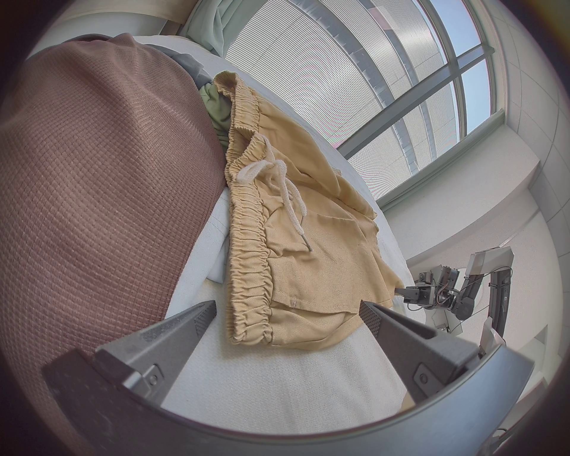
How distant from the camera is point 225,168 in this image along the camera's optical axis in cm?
13.1

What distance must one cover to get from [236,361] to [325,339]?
81 millimetres

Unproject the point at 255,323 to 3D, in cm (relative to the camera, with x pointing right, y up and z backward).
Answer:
(-1.7, -5.6, -8.1)

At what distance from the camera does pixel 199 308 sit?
7.0cm

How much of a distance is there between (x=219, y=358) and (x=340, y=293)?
5.25 inches

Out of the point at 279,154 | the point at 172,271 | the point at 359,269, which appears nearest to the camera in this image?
the point at 172,271

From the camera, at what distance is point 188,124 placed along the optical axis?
9.9cm

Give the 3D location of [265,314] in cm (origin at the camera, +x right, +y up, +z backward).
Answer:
(-1.2, -5.4, -8.8)

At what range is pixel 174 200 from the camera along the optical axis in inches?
2.81

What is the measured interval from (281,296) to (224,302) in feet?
0.129

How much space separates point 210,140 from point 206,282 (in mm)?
125

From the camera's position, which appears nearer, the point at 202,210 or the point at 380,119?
the point at 202,210

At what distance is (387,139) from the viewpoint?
1195mm

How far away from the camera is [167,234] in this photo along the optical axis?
0.064 metres

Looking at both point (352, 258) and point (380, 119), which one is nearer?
point (352, 258)

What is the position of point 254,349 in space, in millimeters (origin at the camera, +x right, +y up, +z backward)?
(-20, -79, -83)

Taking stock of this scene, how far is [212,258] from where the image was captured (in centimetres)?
9.2

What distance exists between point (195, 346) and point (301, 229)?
0.130 meters

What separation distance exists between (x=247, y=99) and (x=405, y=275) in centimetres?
83.8

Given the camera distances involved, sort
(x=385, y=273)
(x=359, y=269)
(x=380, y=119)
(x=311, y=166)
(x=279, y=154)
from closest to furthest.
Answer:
(x=279, y=154)
(x=311, y=166)
(x=359, y=269)
(x=385, y=273)
(x=380, y=119)

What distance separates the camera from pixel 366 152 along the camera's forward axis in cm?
131.9

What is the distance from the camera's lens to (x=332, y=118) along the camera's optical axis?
110.5 centimetres

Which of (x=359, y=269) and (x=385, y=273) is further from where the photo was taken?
(x=385, y=273)
